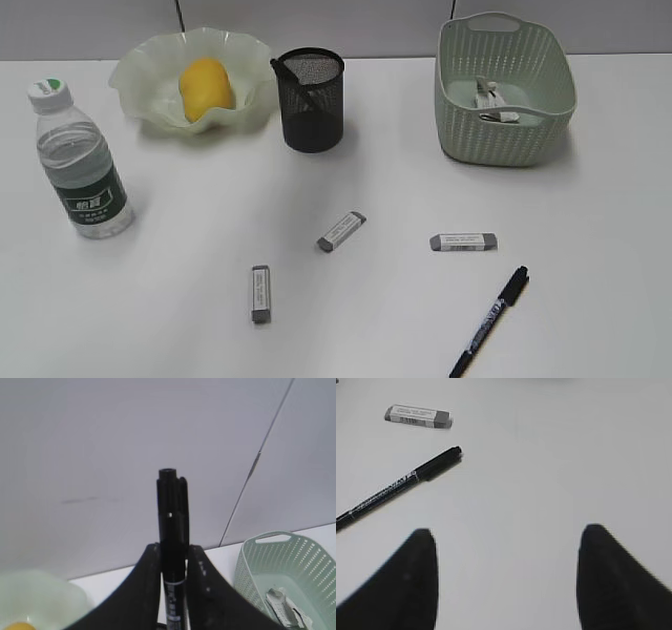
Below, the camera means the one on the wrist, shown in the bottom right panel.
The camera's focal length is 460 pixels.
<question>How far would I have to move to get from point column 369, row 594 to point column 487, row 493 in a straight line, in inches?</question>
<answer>Approx. 12.5 in</answer>
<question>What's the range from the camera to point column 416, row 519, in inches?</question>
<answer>Approx. 15.3 in</answer>
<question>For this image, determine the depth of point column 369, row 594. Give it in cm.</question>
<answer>Approx. 8.7 cm</answer>
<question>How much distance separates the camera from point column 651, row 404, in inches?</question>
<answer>Approx. 18.1 in</answer>
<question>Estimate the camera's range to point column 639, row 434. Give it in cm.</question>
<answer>Approx. 43.8 cm</answer>
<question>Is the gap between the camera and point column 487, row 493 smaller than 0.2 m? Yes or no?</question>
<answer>No</answer>
